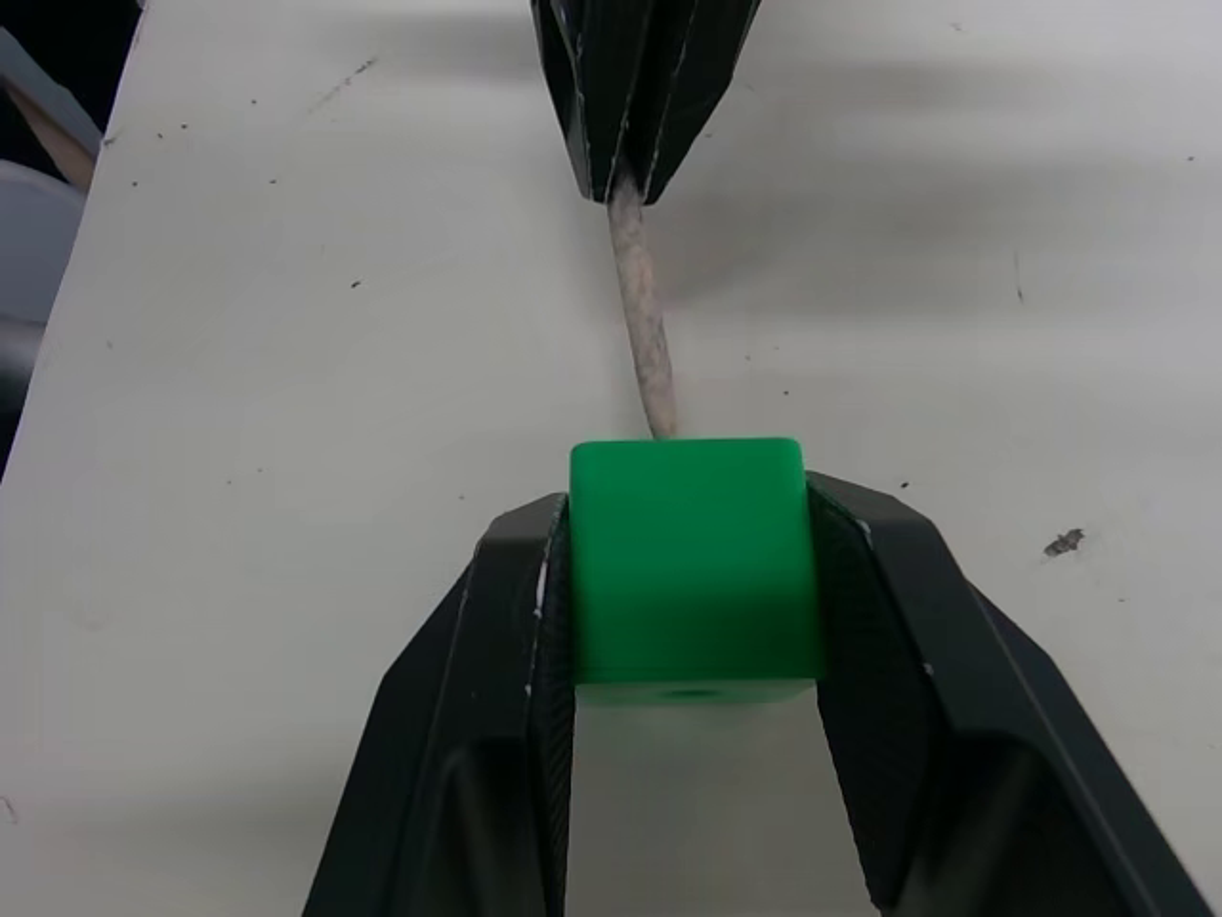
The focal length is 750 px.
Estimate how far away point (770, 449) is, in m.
0.086
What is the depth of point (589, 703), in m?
0.093
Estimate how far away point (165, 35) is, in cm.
15.1
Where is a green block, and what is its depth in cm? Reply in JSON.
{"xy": [688, 554], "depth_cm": 8.2}
